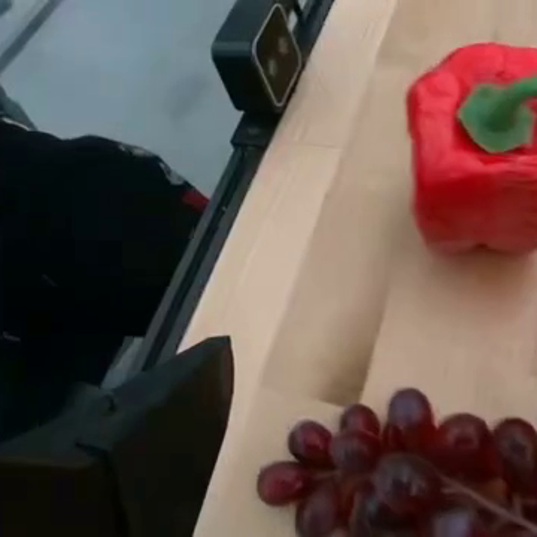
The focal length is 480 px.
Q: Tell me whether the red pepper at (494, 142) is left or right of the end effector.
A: right
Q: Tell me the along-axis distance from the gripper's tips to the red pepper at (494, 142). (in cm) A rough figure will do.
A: 7 centimeters
